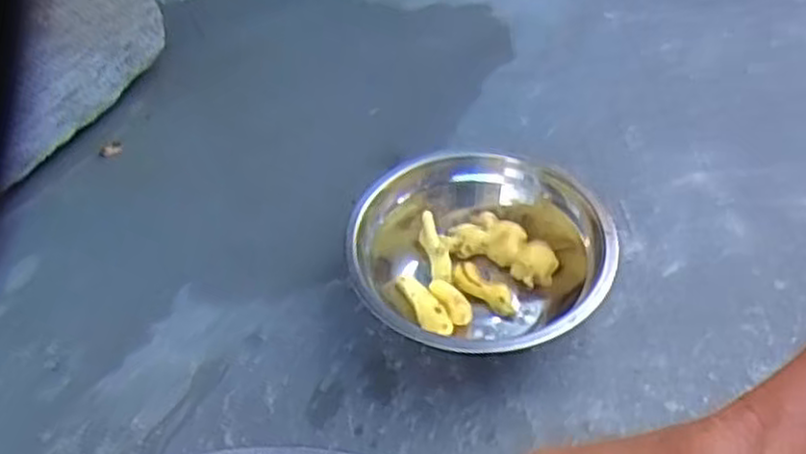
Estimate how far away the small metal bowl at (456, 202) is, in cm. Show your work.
Edges: (346, 252), (618, 252)
Real span ≈ 18.7 cm
Span in the image = 618 - 346 = 272 px
Focal length ≈ 760 px
Distance = focal length * real span / span in the image = 760 * 18.7 / 272 = 52.2 cm
